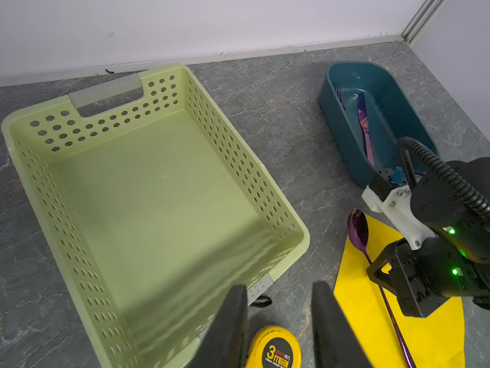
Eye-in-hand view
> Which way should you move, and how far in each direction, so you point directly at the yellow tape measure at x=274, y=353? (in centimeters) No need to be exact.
Right 0 cm / down 22 cm.
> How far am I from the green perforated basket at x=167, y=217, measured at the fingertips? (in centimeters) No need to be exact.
28 cm.
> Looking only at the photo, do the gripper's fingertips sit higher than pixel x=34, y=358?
Yes.
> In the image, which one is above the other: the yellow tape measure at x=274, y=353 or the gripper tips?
The gripper tips.
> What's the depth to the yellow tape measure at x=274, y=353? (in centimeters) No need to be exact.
28 cm.
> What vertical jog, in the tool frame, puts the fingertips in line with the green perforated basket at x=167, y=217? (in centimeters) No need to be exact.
Down 13 cm.
